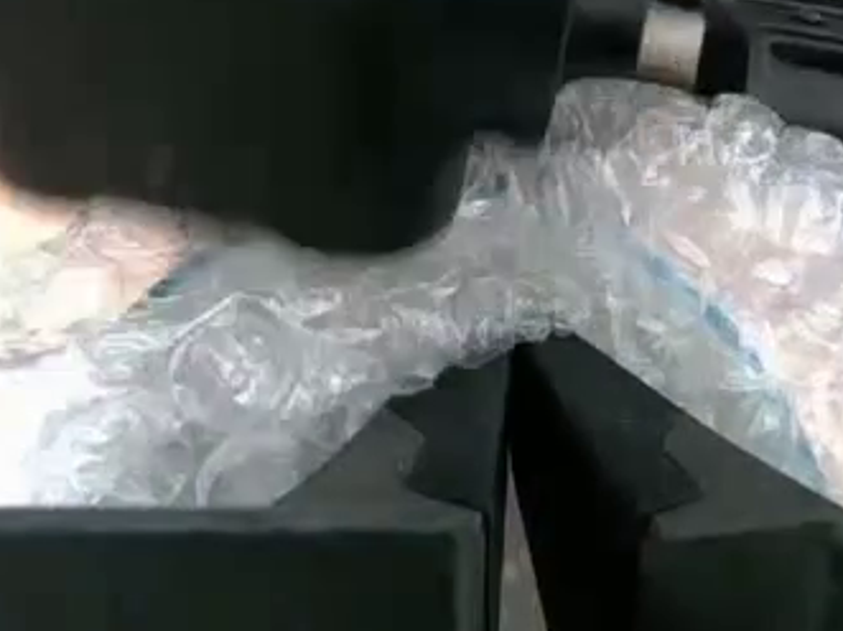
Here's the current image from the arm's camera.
three-part end effector move to the bubble wrap at column 714, row 230 (centimetres; positive means right and up and forward): (+3.4, +0.7, +2.6)
